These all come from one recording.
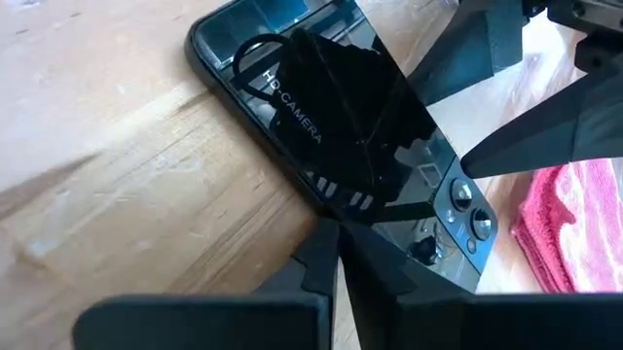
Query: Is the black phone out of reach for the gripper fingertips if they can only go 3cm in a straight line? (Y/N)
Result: Y
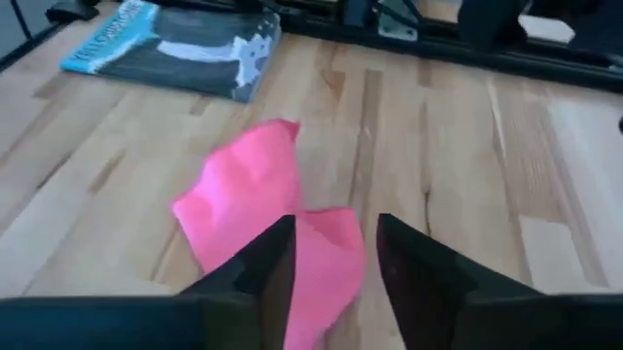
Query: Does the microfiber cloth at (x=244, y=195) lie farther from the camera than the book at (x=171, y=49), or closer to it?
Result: Closer
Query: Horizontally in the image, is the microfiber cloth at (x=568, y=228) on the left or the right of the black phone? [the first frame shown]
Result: Right
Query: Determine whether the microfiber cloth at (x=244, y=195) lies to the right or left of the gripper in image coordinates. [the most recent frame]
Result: Left
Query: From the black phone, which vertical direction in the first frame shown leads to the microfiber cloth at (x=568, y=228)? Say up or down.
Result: Down
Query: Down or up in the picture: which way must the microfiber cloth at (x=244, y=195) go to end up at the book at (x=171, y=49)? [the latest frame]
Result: Up
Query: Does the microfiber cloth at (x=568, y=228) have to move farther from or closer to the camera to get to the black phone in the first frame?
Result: Closer
